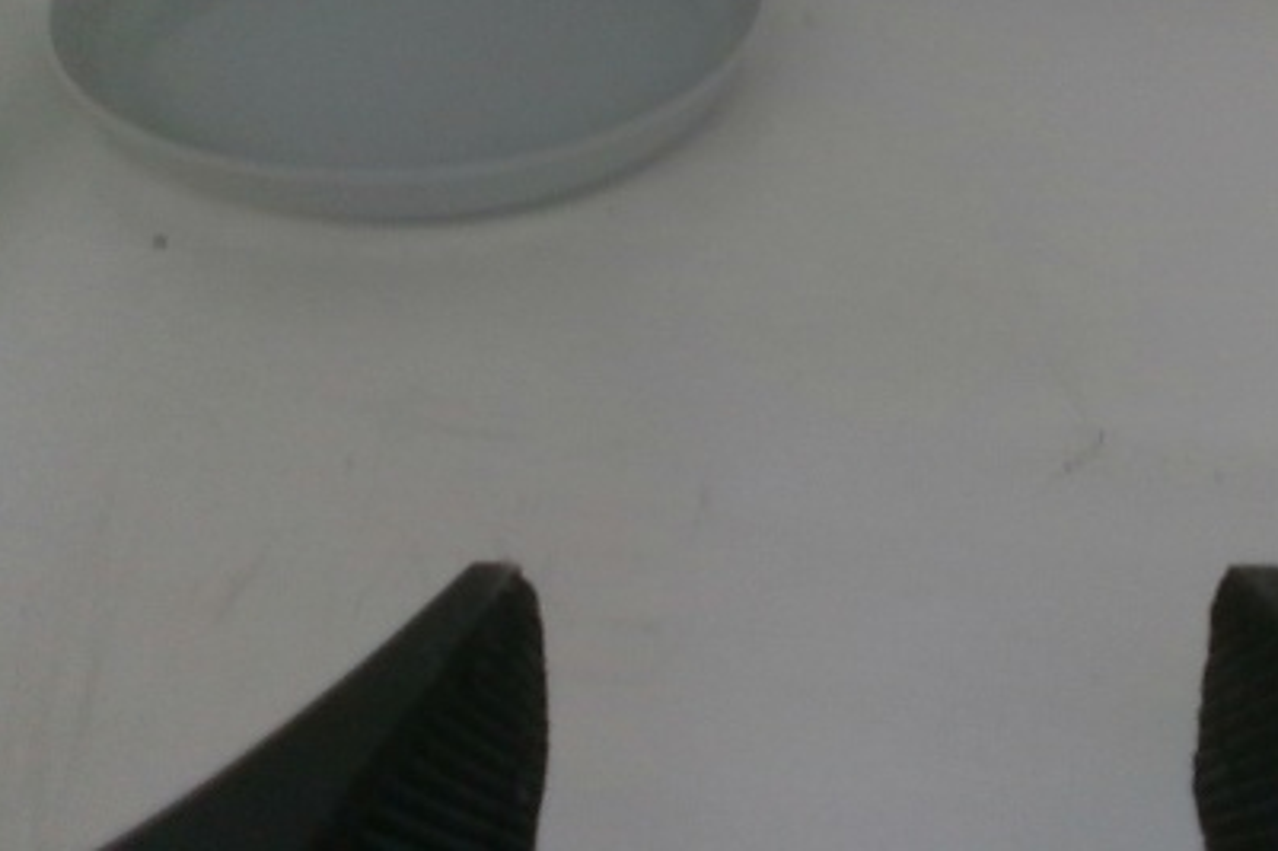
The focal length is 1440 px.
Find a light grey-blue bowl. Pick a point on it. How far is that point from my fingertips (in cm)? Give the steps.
Where the fingertips would meet: pixel (887, 658), depth ~ 11.9 cm
Light grey-blue bowl: pixel (406, 11), depth ~ 41.3 cm
Forward = object depth - fingertip depth = 41.3 - 11.9 = 29.4 cm
Right of the fingertips ~ -12.1 cm
Down from the fingertips ~ -10.7 cm
Distance = sqrt(forward**2 + right**2 + down**2) = sqrt(29.4**2 + (-12.1)**2 + (-10.7)**2) = 33.5 cm
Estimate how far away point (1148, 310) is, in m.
0.34
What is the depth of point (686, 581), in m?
0.28
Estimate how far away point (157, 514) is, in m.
0.28
